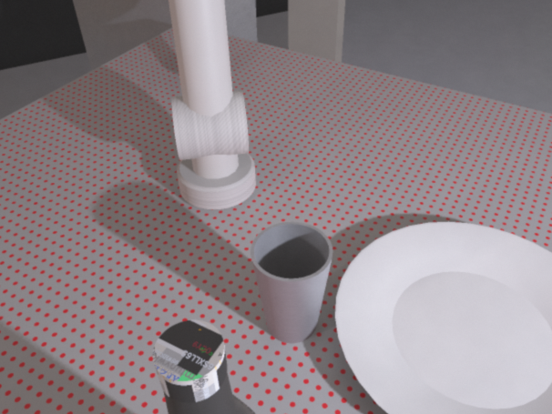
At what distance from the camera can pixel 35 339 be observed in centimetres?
50.7

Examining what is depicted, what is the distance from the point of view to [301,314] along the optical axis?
1.505ft

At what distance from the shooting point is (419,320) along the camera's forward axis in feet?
1.657

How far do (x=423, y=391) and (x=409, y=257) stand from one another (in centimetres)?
15.3

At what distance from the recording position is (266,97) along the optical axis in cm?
84.3

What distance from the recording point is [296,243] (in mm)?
483

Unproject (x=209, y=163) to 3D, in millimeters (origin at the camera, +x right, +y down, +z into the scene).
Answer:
(-77, -52, 614)

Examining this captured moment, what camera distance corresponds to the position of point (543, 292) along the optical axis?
0.520 m

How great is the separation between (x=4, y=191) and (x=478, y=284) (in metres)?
0.581

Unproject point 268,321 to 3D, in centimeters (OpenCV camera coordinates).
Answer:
(-0.7, 10.7, 48.8)

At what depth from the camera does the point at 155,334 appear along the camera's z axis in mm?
507

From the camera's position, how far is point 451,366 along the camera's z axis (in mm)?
467

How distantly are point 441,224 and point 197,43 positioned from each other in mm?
328

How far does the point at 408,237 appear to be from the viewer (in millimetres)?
568

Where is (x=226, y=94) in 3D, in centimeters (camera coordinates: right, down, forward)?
(-5.5, -12.5, 57.3)
